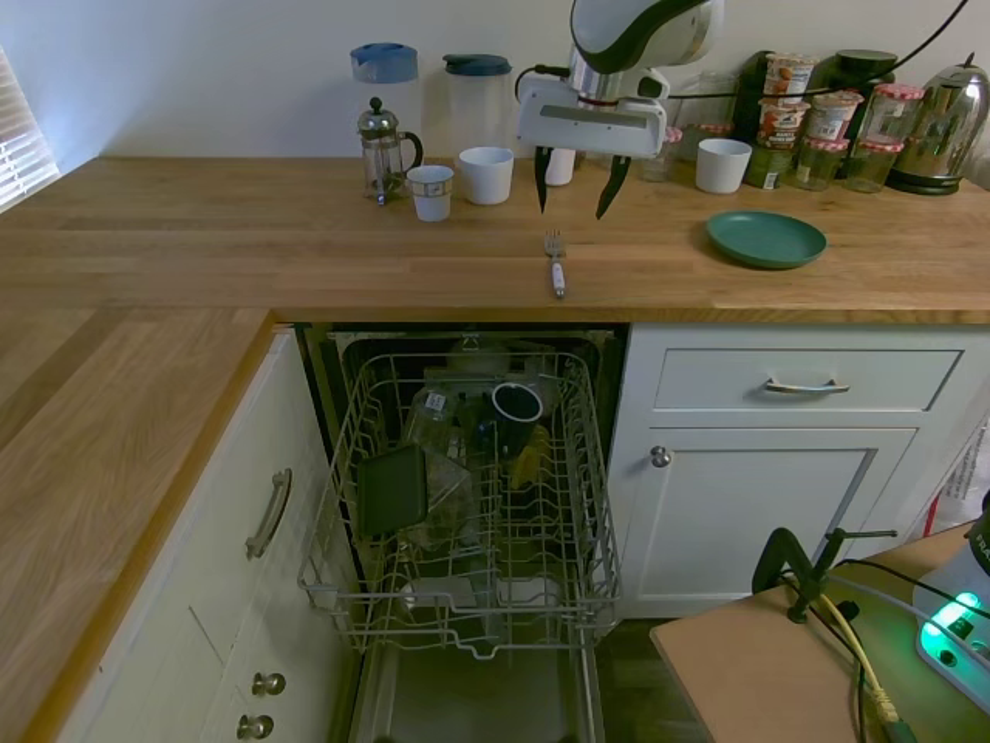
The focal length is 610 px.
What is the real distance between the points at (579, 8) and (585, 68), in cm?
13.0
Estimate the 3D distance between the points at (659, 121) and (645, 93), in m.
0.046
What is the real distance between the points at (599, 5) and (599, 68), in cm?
6.1
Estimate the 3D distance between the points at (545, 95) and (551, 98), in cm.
0.9
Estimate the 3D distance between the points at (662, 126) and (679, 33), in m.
0.172
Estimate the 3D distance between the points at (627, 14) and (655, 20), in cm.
2.8
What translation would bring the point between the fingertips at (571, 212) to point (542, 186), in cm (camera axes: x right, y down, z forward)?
-4.6, -2.8, -3.7
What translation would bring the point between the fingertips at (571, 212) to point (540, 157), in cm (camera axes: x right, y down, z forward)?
-5.0, -6.0, -6.3
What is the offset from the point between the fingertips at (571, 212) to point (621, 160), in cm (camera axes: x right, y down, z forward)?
6.0, -5.7, -6.0
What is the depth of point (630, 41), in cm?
59.9
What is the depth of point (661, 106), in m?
0.780
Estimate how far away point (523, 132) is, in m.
0.807
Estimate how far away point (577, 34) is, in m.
0.627
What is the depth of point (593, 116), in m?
0.798
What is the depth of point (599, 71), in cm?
64.9
